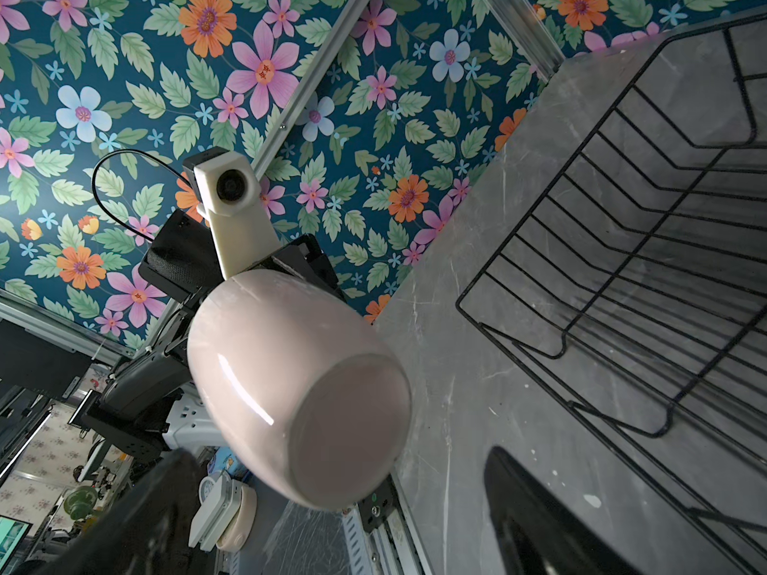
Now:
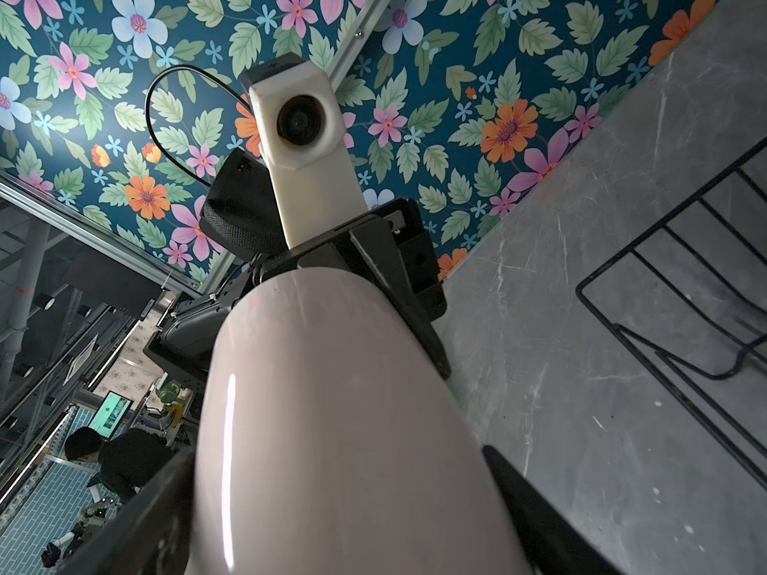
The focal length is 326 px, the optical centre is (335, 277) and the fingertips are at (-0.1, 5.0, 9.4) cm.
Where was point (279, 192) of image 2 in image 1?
[217, 234]
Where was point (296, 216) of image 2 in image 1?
[230, 252]
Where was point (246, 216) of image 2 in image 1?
[186, 260]
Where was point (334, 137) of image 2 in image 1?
[254, 193]
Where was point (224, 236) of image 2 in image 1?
[167, 276]
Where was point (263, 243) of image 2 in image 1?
[202, 278]
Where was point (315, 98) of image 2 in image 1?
[239, 171]
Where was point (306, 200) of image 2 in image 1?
[237, 240]
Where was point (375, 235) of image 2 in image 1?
[290, 256]
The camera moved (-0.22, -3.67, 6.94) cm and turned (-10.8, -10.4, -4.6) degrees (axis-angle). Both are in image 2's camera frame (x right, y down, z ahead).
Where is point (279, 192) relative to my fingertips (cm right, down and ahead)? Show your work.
Same point in image 1: (217, 234)
Lens distortion: small
With the camera's turn undone = (217, 234) rotated by (10.8, 10.4, 4.6) degrees = (283, 166)
Disparity in y = 166 - 192 = -26 px
Pixels from centre = 166 - 277 = -111 px
Depth = (focal length × move down - pixels from centre × move ahead) / disparity = (326 × (-3.67) - (-111) × 6.94) / (-26) = (-1196.42 - (-770.34)) / (-26) = -426.08 / (-26) = 16.4 cm
Right of the camera ≈ -2.8 cm
Down from the camera ≈ -4.1 cm
From the fingertips = (right, down, depth) - fingertips = (-2.8, -4.1, 16.4) - (-0.1, 5.0, 9.4) = (-2.7, -9.1, 7.0) cm
Would closing now pinch that exact spot? no
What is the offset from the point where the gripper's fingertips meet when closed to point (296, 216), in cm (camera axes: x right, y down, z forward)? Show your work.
Same point in image 1: (230, 252)
Lens distortion: small
With the camera's turn undone = (230, 252) rotated by (10.8, 10.4, 4.6) degrees = (295, 185)
Disparity in y = 185 - 216 = -31 px
Pixels from centre = 185 - 277 = -92 px
Depth = (focal length × move down - pixels from centre × move ahead) / disparity = (326 × (-3.67) - (-92) × 6.94) / (-31) = (-1196.42 - (-638.48)) / (-31) = -557.94 / (-31) = 18.0 cm
Right of the camera ≈ -2.2 cm
Down from the camera ≈ -3.2 cm
From the fingertips = (right, down, depth) - fingertips = (-2.2, -3.2, 18.0) - (-0.1, 5.0, 9.4) = (-2.1, -8.2, 8.6) cm
Would closing now pinch that exact spot? no
